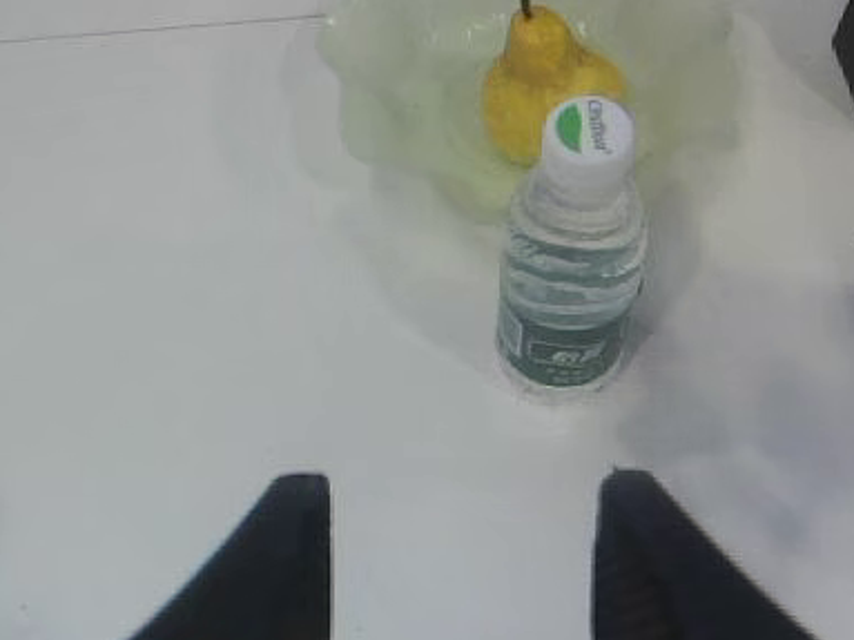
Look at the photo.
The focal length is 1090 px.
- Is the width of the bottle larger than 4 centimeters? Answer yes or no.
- Yes
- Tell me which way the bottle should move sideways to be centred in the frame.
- Left
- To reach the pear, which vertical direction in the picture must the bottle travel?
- Up
